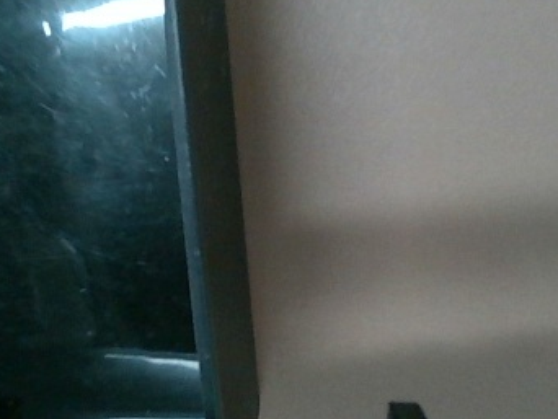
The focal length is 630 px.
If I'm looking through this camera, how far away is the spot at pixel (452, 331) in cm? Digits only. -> 25.9
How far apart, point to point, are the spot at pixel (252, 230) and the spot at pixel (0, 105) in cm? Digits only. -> 11.9
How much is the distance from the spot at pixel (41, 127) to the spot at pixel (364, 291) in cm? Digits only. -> 15.1
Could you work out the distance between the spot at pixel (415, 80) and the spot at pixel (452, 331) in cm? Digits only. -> 10.2
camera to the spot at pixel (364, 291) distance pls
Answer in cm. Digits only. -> 26.2
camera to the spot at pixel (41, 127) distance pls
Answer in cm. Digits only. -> 26.2
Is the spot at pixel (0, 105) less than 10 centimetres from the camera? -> no
